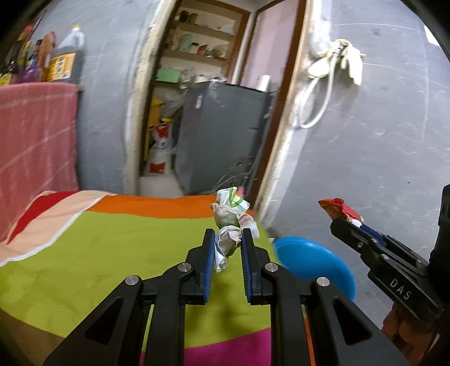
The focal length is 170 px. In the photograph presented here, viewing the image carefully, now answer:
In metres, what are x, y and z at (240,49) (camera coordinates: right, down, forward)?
(0.158, -1.554, 1.439)

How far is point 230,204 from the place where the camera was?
13.3 cm

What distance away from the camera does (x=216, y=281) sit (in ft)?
0.61

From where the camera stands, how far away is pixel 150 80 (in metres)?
0.54

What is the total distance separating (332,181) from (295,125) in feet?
1.11

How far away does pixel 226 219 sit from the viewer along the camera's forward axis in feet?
0.41

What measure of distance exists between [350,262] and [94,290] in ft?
2.76

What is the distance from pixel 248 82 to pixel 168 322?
5.776 ft

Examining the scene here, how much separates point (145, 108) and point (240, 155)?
74.8cm

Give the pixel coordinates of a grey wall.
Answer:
[380,140]

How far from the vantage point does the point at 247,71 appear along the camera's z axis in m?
1.43

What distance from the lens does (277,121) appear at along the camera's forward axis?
0.84 m

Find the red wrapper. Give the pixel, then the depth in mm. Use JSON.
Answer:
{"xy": [338, 209], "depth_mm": 133}

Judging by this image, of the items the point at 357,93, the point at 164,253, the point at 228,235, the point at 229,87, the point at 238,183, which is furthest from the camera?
the point at 238,183

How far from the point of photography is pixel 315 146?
0.78 m

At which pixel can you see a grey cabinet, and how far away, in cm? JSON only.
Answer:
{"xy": [221, 135], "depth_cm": 107.9}

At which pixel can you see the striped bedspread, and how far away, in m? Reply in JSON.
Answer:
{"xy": [112, 247], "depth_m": 0.190}

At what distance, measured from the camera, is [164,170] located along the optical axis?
153.9 cm

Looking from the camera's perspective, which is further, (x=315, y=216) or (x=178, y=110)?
(x=178, y=110)

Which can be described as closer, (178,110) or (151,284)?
(151,284)

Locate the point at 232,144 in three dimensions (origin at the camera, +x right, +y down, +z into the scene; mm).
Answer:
(39, -307, 1136)
